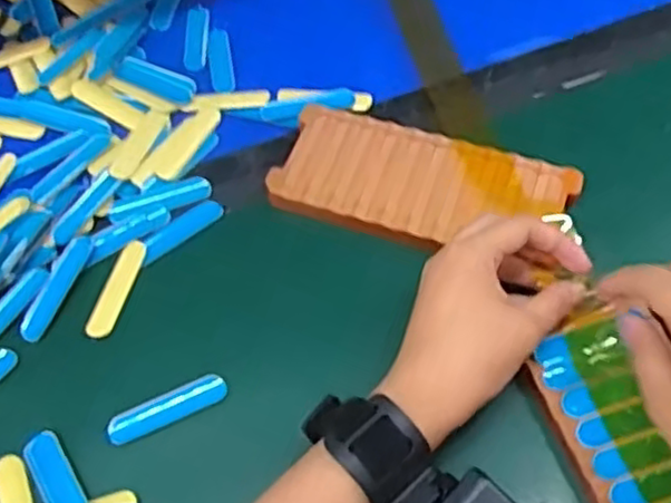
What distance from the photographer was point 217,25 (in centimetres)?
55.4

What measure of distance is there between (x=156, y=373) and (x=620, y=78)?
0.360m

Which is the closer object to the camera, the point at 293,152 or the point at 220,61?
the point at 293,152

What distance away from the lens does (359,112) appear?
0.498m

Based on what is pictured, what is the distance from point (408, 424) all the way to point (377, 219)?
0.479 feet

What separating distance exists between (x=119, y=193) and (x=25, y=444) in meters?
0.160

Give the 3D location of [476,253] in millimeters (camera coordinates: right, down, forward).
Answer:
(68, 1, 366)

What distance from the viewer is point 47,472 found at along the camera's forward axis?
37.7cm

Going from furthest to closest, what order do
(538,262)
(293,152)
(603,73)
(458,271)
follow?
(603,73), (293,152), (538,262), (458,271)

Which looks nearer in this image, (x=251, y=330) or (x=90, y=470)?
(x=90, y=470)

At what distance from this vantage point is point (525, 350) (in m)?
0.358

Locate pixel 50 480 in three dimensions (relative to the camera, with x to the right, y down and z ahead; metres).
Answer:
(-0.142, 0.114, 0.374)

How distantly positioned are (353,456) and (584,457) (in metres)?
0.117

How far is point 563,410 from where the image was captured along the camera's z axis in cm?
36.9

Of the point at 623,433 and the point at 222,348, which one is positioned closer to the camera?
the point at 623,433

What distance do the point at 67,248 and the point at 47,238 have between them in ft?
0.044

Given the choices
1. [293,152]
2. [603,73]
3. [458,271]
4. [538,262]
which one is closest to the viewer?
[458,271]

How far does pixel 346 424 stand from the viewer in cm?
32.6

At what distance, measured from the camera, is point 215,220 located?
458 mm

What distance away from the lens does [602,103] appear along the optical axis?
50.6 cm

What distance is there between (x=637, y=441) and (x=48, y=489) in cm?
28.7

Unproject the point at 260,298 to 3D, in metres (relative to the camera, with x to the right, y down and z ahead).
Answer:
(-0.043, 0.027, 0.427)

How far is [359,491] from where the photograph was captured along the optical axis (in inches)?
12.55
